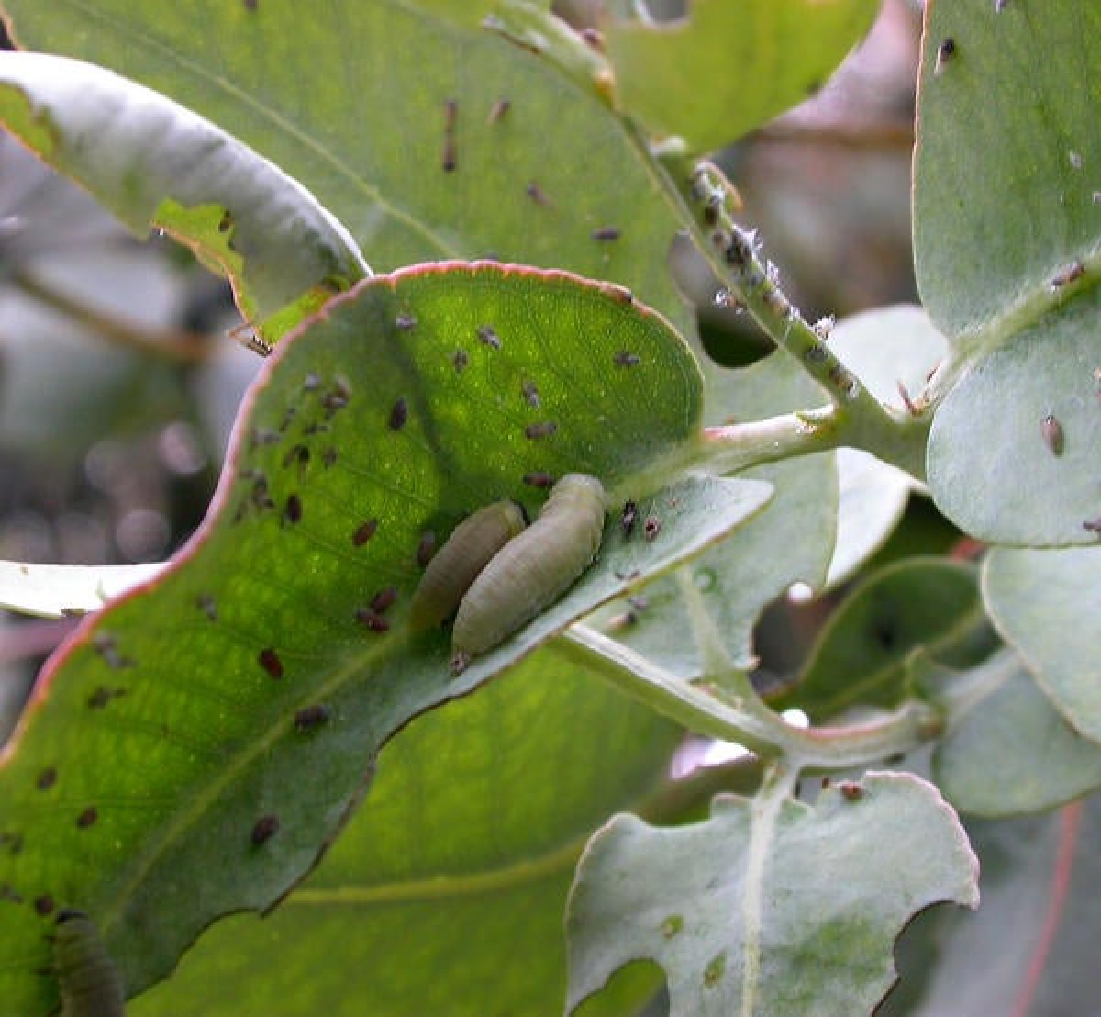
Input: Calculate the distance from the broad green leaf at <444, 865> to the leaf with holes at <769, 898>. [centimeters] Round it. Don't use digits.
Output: Three centimetres
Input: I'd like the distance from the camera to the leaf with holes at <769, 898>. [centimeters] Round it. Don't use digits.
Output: Fifteen centimetres
